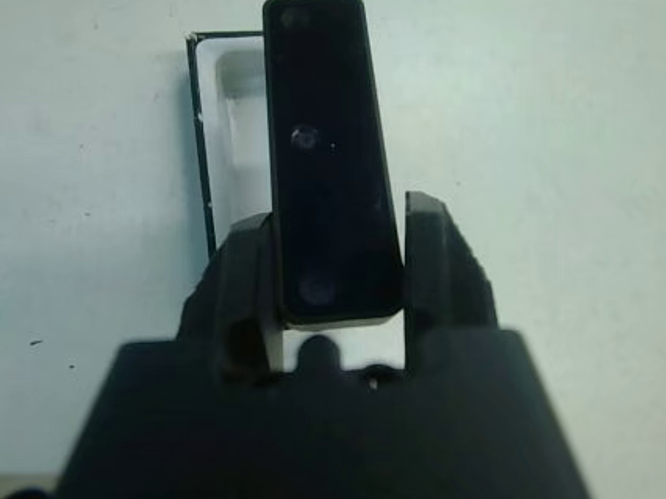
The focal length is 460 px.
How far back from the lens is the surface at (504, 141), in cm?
20.4 centimetres.

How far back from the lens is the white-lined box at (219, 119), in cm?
15.8 centimetres.

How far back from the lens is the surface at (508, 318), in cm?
19.4 centimetres.

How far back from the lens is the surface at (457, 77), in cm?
20.4 centimetres.

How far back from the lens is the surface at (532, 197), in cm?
20.3 centimetres.

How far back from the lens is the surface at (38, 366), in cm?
15.7 centimetres.

